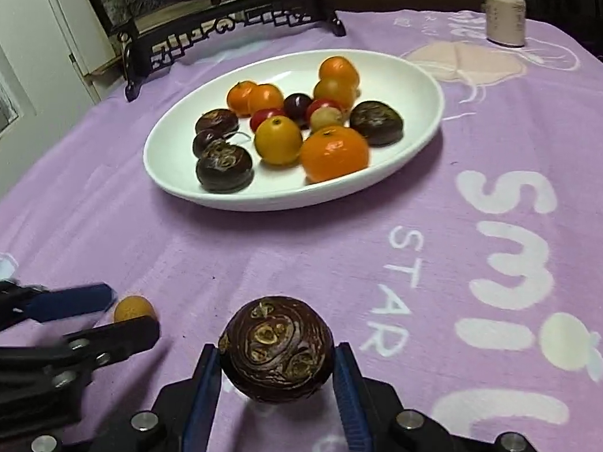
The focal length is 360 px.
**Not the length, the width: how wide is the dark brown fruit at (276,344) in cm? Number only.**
3.9

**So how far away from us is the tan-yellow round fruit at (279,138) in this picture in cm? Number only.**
23.5

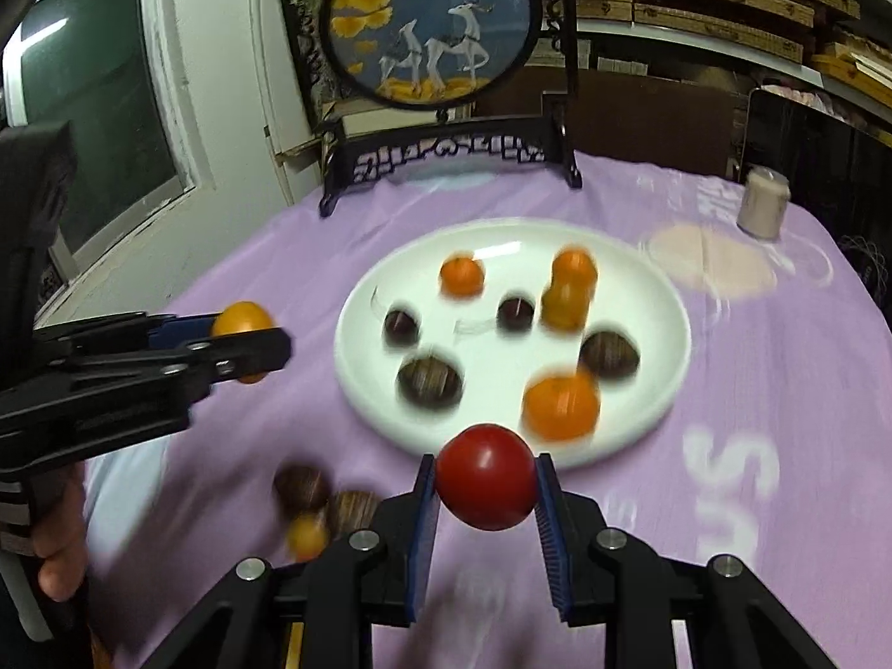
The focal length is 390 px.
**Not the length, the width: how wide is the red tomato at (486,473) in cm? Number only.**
2.7

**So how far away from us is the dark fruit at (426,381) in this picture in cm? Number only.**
23.2

